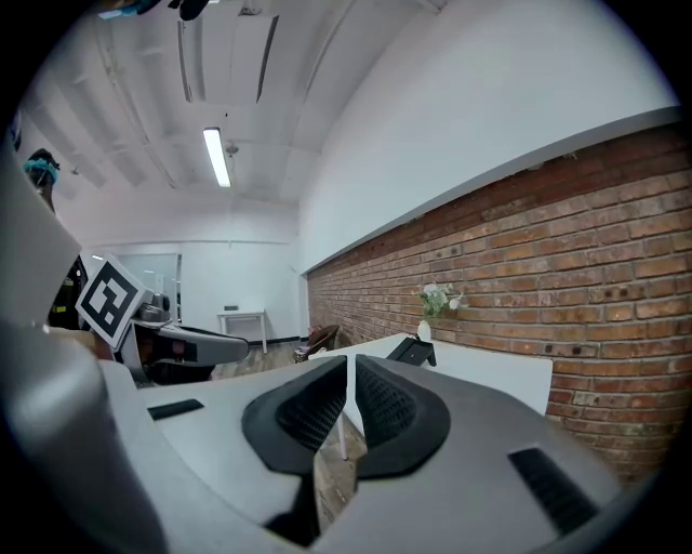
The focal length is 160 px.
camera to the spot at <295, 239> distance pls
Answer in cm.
356.1 cm.
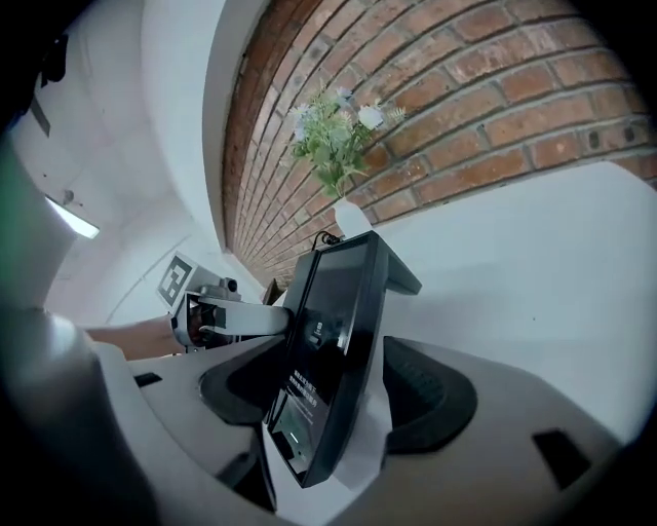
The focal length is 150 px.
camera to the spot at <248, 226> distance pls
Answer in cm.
112.2 cm.
